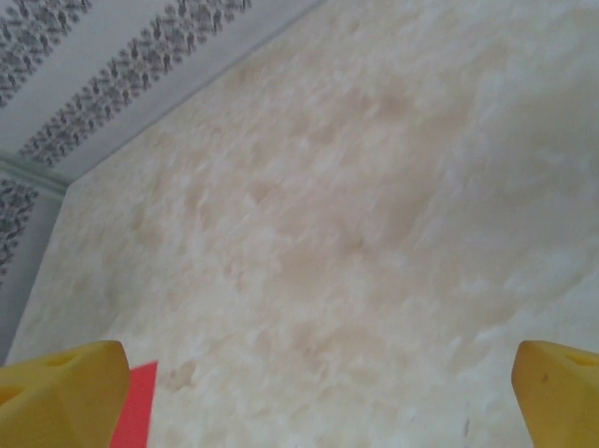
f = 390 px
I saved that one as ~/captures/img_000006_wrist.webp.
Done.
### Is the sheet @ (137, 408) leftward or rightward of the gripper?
left

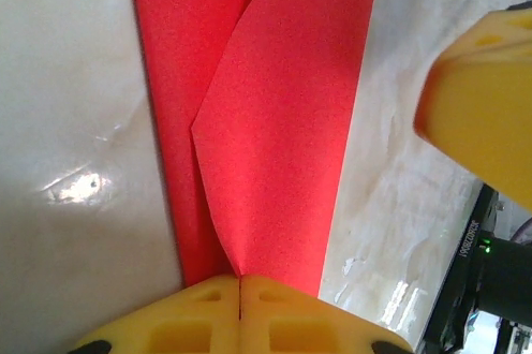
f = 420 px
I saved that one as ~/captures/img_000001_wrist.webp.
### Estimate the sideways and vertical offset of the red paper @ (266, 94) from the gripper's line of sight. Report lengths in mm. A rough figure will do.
6 mm right and 39 mm up

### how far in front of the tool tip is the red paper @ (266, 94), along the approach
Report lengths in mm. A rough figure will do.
21 mm

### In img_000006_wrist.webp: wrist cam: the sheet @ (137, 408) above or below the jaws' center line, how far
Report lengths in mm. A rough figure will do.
284 mm down

